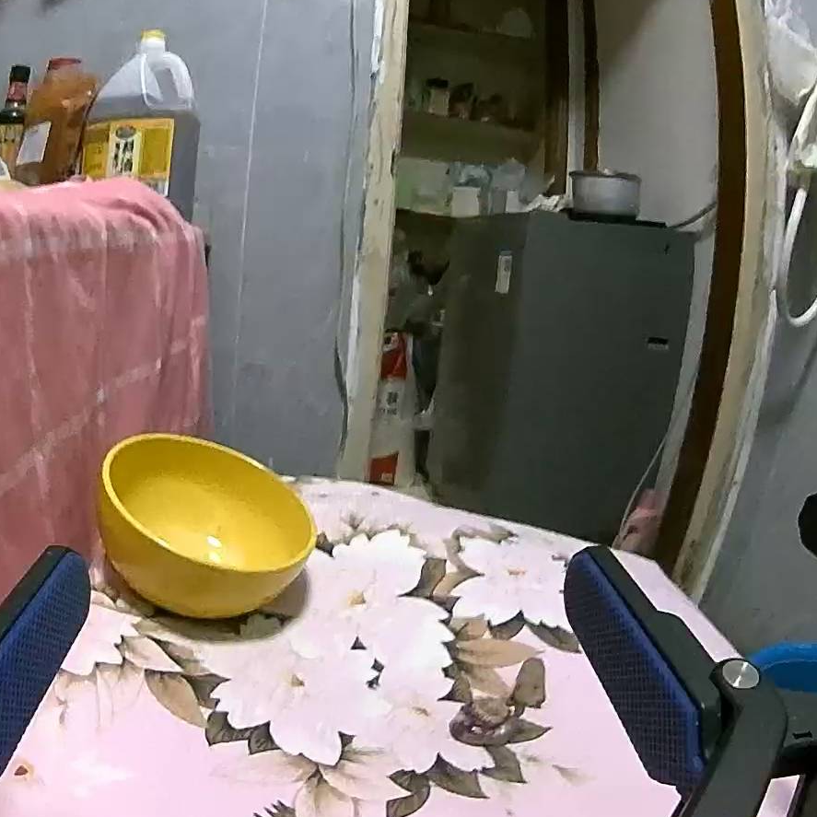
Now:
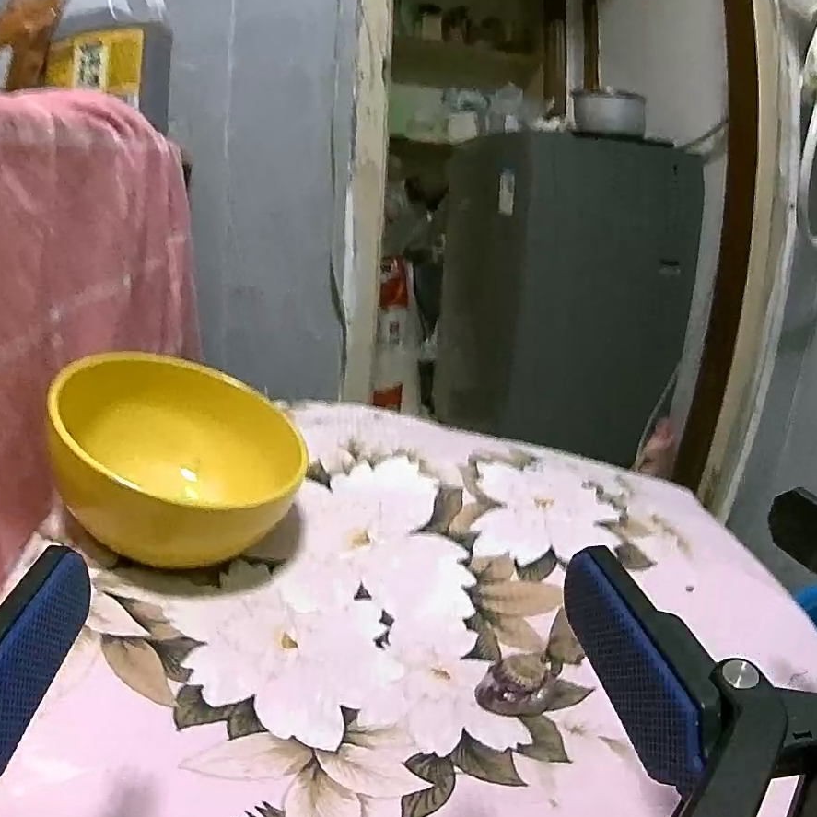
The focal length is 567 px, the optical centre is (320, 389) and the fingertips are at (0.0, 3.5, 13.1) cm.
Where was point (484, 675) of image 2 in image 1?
[457, 713]
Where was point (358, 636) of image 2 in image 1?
[354, 678]
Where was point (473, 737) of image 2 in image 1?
[446, 760]
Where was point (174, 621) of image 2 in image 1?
[203, 661]
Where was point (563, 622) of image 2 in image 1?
[527, 671]
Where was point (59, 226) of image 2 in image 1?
[107, 318]
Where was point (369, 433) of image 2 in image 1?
[367, 509]
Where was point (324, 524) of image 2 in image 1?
[327, 586]
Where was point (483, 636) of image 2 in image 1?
[458, 683]
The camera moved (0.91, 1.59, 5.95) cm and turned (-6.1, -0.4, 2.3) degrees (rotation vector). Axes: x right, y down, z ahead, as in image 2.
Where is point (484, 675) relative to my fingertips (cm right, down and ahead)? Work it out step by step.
Match in image 1: (457, 713)
Lens distortion: too large to triangulate
Depth ≈ 23.1 cm
Right of the camera ≈ 7.6 cm
Down from the camera ≈ 13.3 cm
Offset = (right, down, depth) - fingertips = (7.6, 13.3, 23.1) - (0.0, 3.5, 13.1) = (7.6, 9.8, 10.0) cm
Between the fingers? no
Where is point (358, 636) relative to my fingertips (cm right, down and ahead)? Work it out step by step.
Match in image 1: (354, 678)
Lens distortion: too large to triangulate
Depth ≈ 24.9 cm
Right of the camera ≈ 1.8 cm
Down from the camera ≈ 11.6 cm
Offset = (right, down, depth) - fingertips = (1.8, 11.6, 24.9) - (0.0, 3.5, 13.1) = (1.8, 8.1, 11.8) cm
Between the fingers? no
